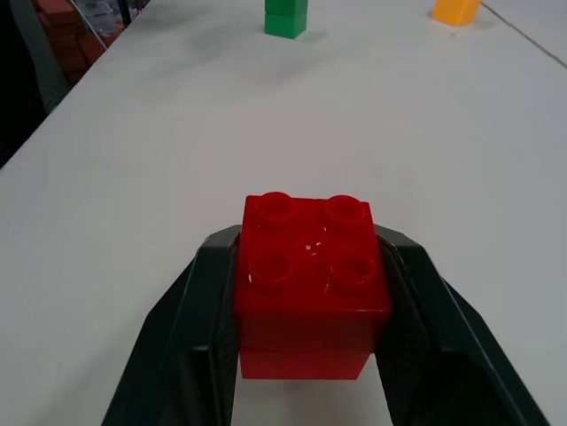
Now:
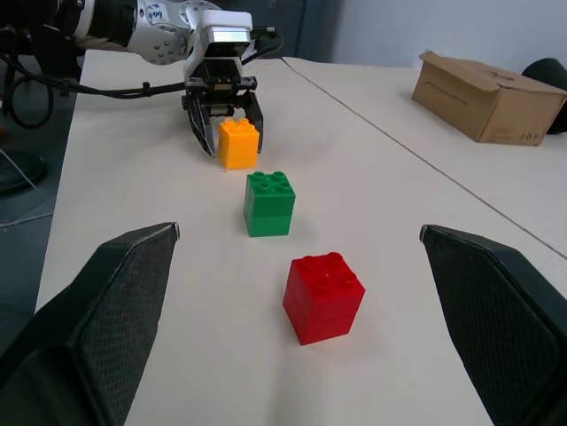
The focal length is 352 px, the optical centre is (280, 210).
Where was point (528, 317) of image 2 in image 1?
on the gripper
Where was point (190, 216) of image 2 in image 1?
[183, 149]
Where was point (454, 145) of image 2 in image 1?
out of view
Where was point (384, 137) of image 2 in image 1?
[540, 58]
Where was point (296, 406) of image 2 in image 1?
out of view
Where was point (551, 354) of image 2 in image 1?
on the gripper
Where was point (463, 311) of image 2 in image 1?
on the gripper
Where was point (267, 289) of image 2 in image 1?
hidden
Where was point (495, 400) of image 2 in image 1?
on the gripper
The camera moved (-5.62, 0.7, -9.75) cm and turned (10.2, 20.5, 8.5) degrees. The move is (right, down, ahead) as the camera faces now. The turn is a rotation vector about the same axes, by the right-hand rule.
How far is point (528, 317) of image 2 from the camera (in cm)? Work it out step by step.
In image 1: it moves with the camera, so can't triangulate
Depth by eye ≈ 6.0 cm
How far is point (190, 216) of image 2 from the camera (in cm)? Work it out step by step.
In image 1: (183, 149)
Lens distortion: small
Without the rotation = (183, 149) rotated by (-10.2, -20.5, -8.5) degrees = (23, 235)
Shift in x = 23 − 190 = -167 px
Pixels from centre = 23 − 280 = -257 px
Depth = (focal length × move right − pixels from centre × move ahead) / shift = (352 × (-5.62) − (-257) × (-9.75)) / (-167) = (-1978.24 − 2505.75) / (-167) = -4483.99 / (-167) = 26.9 cm
